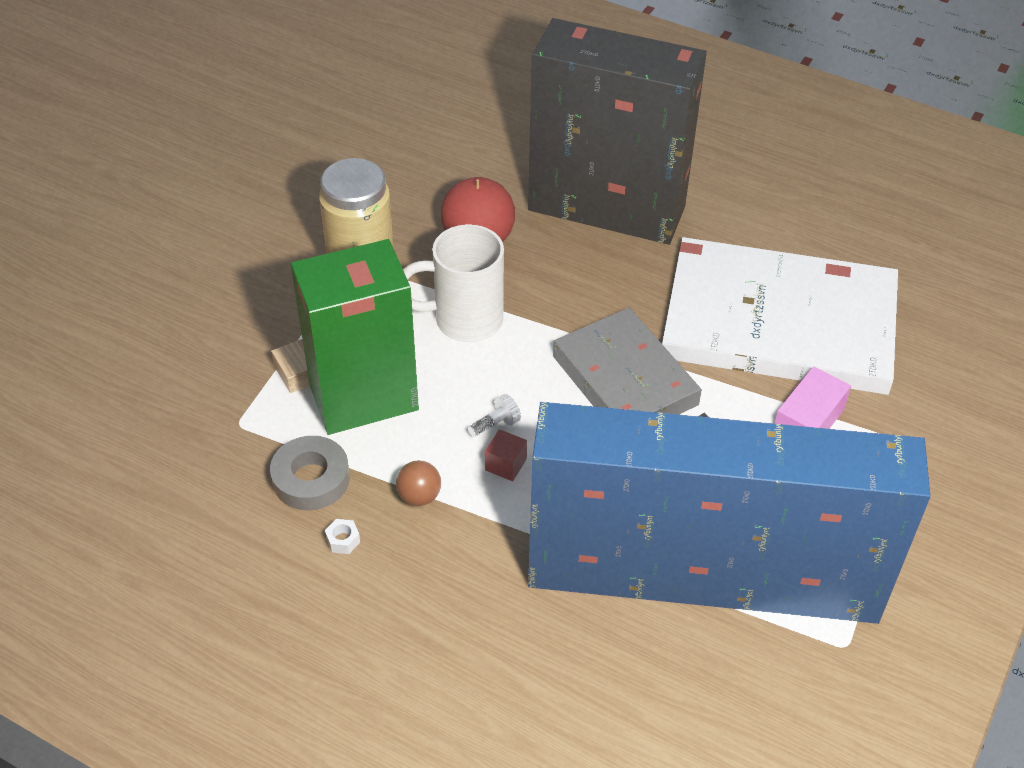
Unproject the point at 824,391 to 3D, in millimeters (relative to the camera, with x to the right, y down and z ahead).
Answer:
(284, 7, 1262)

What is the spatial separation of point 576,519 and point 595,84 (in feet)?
1.49

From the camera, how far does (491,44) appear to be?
5.429ft

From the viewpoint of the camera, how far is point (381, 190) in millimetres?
1311

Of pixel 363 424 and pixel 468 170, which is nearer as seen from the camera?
pixel 363 424

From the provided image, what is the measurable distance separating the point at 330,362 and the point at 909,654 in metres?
0.54

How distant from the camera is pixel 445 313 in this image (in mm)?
1326

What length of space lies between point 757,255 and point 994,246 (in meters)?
0.26

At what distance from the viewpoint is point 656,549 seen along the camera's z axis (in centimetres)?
110.1

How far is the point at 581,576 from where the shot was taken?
114.3cm

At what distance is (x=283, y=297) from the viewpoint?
1382mm

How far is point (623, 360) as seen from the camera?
129.9 centimetres

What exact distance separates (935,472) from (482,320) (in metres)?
0.44

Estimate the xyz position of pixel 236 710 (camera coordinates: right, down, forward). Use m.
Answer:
(-0.216, 0.256, 1.091)

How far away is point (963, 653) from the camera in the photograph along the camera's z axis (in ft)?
3.71

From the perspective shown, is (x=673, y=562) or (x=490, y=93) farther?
(x=490, y=93)

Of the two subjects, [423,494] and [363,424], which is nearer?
[423,494]
